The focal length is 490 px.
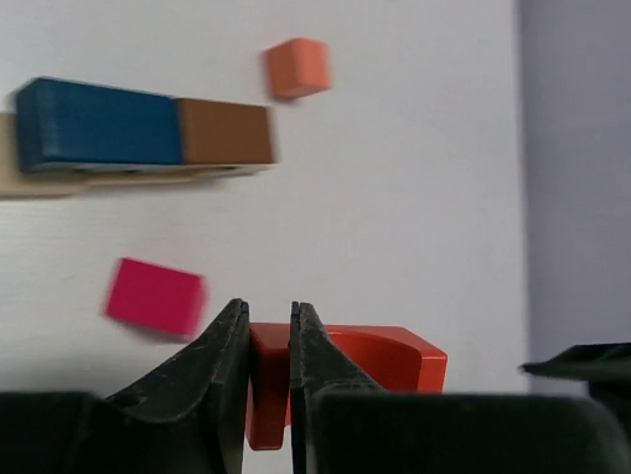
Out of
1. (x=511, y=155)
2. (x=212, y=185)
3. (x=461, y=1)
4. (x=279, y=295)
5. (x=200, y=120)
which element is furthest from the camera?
(x=511, y=155)

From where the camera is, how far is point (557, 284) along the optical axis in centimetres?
77.3

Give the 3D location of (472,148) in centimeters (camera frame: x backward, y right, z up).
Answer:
(-65.1, 20.5, 11.5)

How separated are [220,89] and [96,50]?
8.1cm

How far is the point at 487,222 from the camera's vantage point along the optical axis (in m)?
0.682

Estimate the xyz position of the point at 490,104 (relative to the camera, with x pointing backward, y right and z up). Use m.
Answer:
(-0.724, 0.252, 0.191)

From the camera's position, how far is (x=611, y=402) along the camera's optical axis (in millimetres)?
281

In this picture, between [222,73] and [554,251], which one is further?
[554,251]

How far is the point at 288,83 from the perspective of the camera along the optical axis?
316 mm

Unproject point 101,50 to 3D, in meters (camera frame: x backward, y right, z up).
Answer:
(-0.236, -0.105, 0.092)

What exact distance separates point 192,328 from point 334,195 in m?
0.188

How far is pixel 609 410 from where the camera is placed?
28.1cm

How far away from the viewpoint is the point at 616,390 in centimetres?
28.0

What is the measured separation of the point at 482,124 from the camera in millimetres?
688

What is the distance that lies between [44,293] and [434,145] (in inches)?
17.58

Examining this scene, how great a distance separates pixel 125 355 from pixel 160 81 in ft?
0.481

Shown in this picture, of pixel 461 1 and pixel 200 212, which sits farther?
pixel 461 1

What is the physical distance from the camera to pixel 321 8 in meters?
0.391

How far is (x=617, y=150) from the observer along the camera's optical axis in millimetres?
737

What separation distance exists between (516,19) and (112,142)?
0.850m

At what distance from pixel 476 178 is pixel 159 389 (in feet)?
2.087

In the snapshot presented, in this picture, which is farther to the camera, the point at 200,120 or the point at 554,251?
the point at 554,251

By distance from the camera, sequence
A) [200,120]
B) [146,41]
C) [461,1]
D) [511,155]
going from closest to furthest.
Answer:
[200,120], [146,41], [461,1], [511,155]
